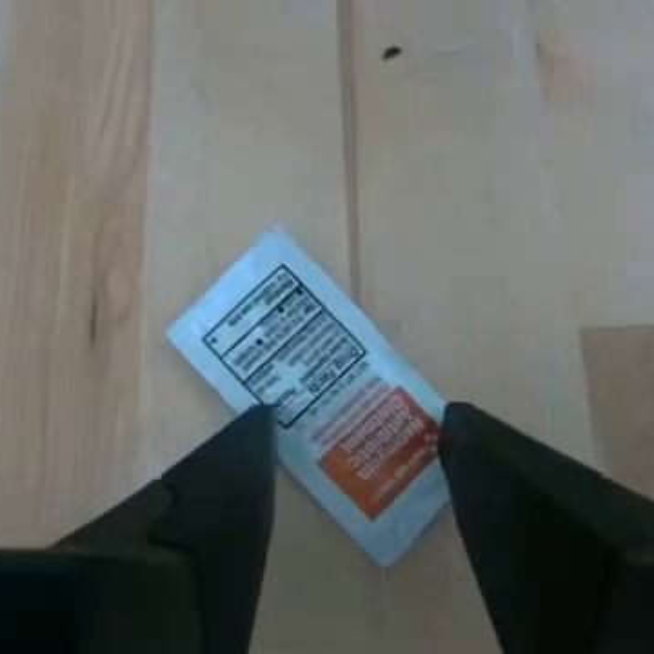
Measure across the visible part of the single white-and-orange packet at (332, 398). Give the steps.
Physical size ≈ 5.5 cm
Edge pixels: (220, 278), (438, 512)
Size in pixels = √((438 - 220)² + (512 - 278)²) = 320 px
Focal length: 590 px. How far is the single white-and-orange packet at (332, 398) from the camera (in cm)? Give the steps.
Depth = focal length · physical size / size in pixels = 590 · 5.5 / 320 = 10.1 cm
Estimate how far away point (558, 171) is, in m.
0.106
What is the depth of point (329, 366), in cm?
10.2
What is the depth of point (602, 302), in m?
0.098
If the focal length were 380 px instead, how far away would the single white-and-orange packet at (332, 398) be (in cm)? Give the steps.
Depth = focal length · physical size / size in pixels = 380 · 5.5 / 320 = 6.5 cm
